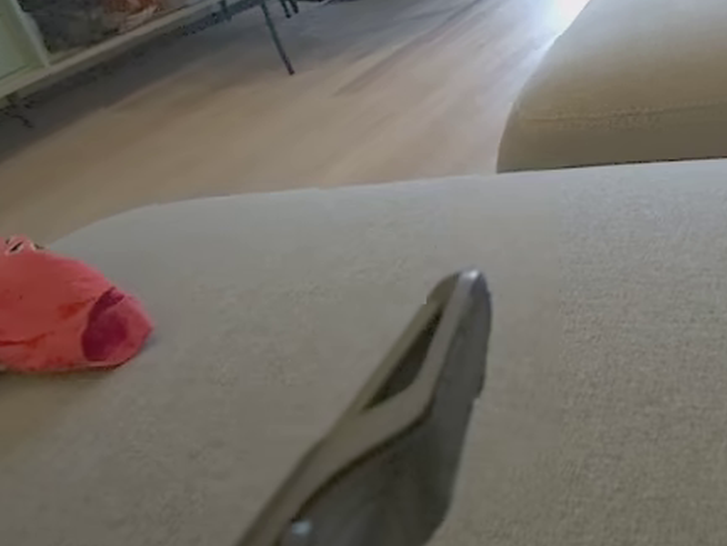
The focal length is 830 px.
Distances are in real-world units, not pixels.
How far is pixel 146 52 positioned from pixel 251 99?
3.069ft

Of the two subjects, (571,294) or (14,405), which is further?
(14,405)

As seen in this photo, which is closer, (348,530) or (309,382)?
(348,530)

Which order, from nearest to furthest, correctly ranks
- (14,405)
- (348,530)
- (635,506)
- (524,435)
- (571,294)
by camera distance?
1. (348,530)
2. (635,506)
3. (524,435)
4. (571,294)
5. (14,405)

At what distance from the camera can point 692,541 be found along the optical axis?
8.81 inches

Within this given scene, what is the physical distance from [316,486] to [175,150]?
194.9 centimetres

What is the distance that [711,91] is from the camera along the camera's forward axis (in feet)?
1.915

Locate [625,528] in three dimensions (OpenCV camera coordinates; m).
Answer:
(0.072, 0.073, 0.237)

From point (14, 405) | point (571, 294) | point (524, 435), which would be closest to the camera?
point (524, 435)

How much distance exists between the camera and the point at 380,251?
440mm

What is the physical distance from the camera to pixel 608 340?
0.998ft

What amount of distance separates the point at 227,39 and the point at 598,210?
255.7cm

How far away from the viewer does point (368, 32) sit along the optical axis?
241.0 cm

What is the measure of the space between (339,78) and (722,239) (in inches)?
71.67

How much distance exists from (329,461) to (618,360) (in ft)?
0.746

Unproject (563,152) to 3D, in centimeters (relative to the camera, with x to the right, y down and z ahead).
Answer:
(15.3, -9.3, 65.3)

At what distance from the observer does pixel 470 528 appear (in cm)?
26.2

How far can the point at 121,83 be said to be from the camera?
8.784ft

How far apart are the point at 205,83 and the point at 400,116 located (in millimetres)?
849

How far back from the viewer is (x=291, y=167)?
5.489ft

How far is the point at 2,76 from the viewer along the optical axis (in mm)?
2297

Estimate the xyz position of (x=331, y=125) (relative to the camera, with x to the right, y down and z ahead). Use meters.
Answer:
(-0.062, -0.302, 1.811)

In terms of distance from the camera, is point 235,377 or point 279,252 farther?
point 279,252
